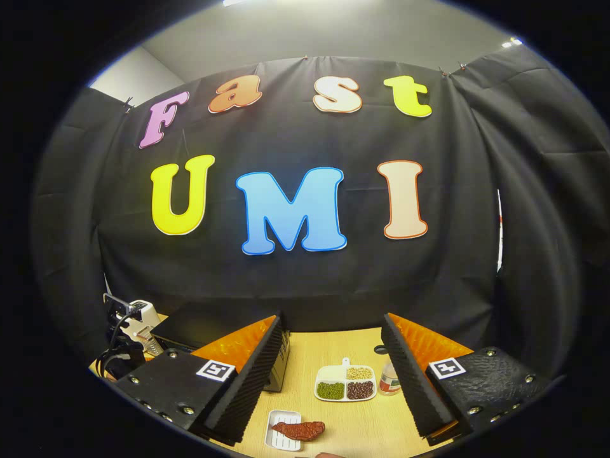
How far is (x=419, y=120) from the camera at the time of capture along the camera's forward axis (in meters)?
0.56

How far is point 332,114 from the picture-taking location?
1.915ft

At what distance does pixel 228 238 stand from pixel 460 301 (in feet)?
2.73

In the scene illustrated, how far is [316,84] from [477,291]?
41.41 inches

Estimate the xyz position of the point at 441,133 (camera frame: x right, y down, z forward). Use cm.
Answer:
(49.2, -41.3, 54.8)

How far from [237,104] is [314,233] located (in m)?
0.62

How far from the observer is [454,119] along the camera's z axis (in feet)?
1.73

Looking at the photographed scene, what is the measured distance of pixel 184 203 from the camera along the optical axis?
2.046ft

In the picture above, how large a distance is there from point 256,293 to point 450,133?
0.96 meters

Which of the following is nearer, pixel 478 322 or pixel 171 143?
pixel 478 322

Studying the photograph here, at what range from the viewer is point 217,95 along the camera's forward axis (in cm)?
59.6

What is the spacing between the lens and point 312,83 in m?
0.58

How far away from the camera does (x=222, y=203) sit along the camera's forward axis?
61.5 centimetres

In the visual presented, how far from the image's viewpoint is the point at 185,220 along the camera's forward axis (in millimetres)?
624

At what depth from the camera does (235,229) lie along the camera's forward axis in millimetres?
618

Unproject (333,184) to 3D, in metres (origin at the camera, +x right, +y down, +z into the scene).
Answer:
(0.084, -0.149, 0.588)

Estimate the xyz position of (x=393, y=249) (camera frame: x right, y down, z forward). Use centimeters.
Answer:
(27.2, 7.3, 58.7)

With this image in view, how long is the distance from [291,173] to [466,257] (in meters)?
0.66

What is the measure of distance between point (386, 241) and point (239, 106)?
746 millimetres
